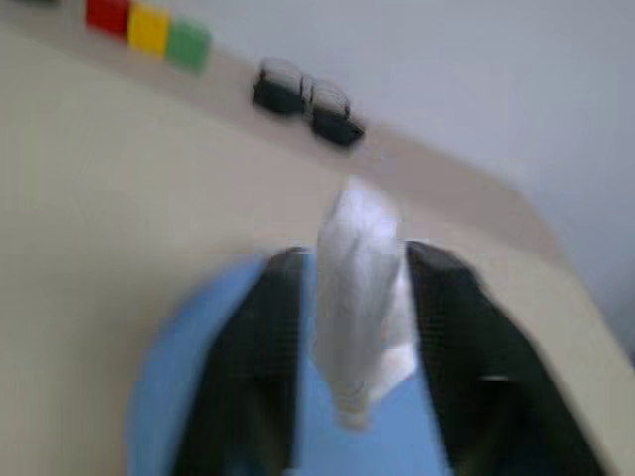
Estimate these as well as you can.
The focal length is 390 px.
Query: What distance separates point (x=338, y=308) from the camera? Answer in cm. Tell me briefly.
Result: Measured from the camera, point (x=338, y=308) is 9.6 centimeters away.
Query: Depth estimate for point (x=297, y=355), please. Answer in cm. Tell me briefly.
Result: Point (x=297, y=355) is at a depth of 6.8 centimeters.
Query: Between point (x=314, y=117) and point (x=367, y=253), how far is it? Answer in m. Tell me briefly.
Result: The distance of point (x=367, y=253) from point (x=314, y=117) is about 0.410 meters.
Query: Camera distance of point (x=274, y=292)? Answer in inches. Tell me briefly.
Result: Point (x=274, y=292) is at a depth of 3.0 inches.
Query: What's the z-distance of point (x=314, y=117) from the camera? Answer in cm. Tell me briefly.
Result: Seen from the camera, point (x=314, y=117) lies at a depth of 47.7 centimeters.
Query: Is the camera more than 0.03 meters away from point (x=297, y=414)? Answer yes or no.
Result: yes
